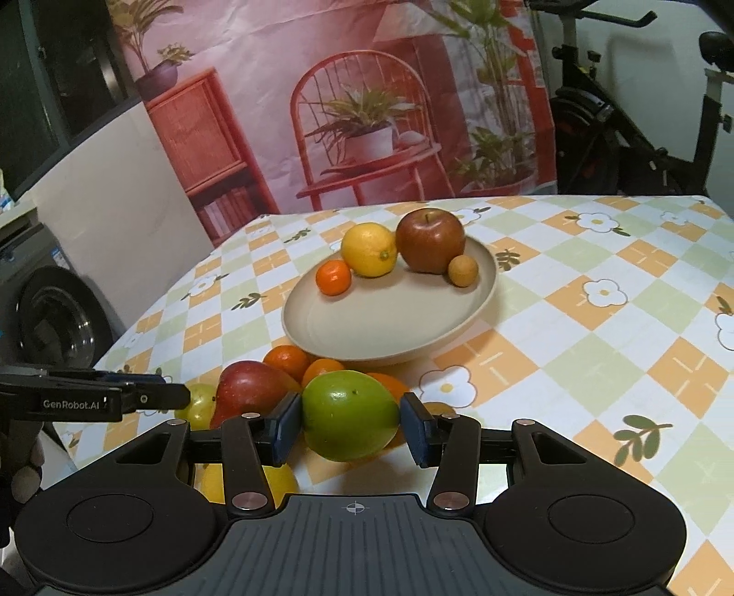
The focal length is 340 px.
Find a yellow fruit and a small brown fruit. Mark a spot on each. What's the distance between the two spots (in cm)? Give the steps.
Yellow fruit: at (368, 245), depth ≈ 31.9 cm
Small brown fruit: at (462, 267), depth ≈ 28.0 cm
Difference across the image ≈ 8.3 cm
Depth difference = 31.9 - 28.0 = 3.9 cm
Distance = sqrt(difference across the image^2 + depth difference^2) = sqrt(8.3^2 + 3.9^2) = 9.2 cm
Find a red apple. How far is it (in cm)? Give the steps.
Position in the image: (429, 236)
Edge pixels: (395, 237), (465, 243)
Size in the image = sqrt((465 - 395)^2 + (243 - 237)^2) = 70 px
True size ≈ 6.5 cm
Distance = focal length * true size / size in the image = 340 * 6.5 / 70 = 31.6 cm
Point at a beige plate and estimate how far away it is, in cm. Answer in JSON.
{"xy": [396, 317], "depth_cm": 29.0}
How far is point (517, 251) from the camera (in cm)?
31.7
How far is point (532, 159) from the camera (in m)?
1.01
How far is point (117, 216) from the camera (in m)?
1.02
